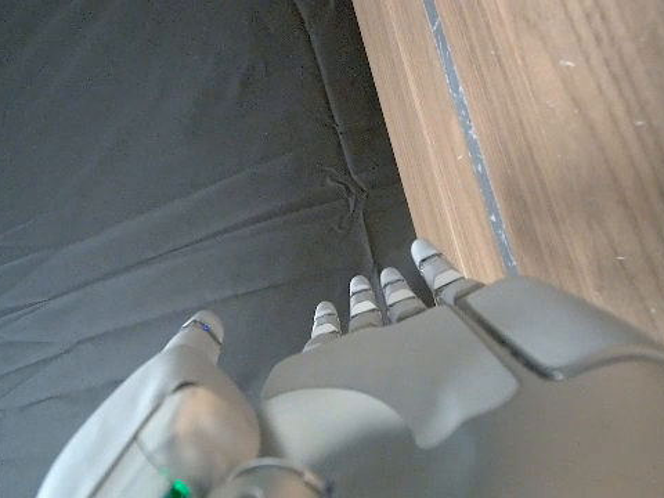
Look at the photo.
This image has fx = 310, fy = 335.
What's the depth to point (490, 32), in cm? 19.7 centimetres
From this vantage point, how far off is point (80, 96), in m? 0.621 metres
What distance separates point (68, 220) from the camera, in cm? 57.4 centimetres
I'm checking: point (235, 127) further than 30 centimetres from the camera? yes
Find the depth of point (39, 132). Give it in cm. 61.9 centimetres
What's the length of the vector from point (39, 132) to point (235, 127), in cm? 43.5 centimetres
